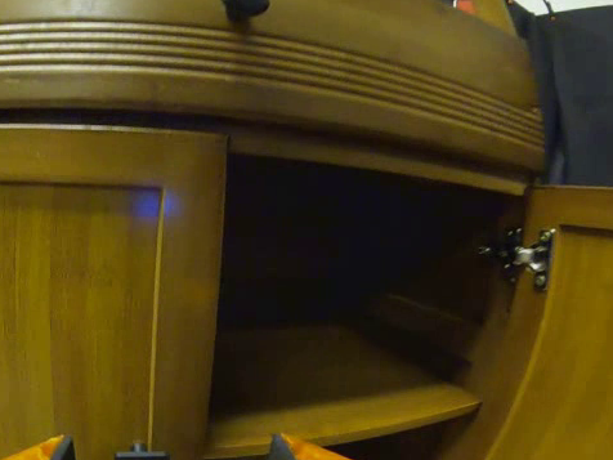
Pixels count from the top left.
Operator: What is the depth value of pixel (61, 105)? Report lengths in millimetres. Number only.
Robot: 164
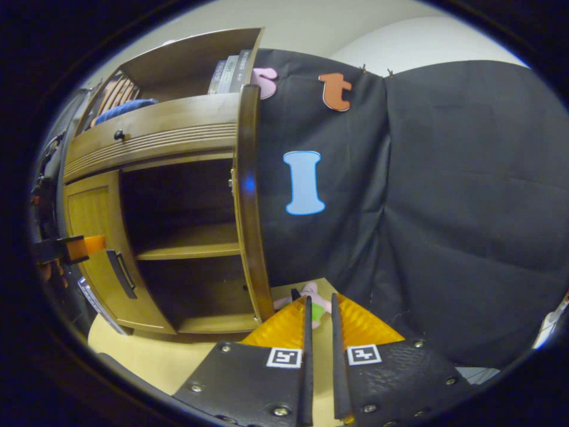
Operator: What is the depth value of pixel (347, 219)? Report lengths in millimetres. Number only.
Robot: 900
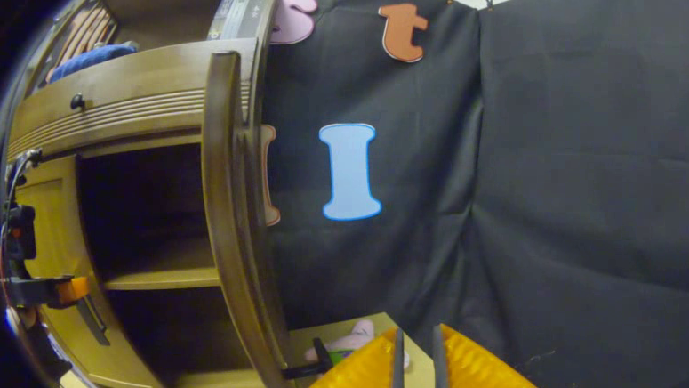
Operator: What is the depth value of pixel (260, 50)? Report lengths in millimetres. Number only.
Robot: 366
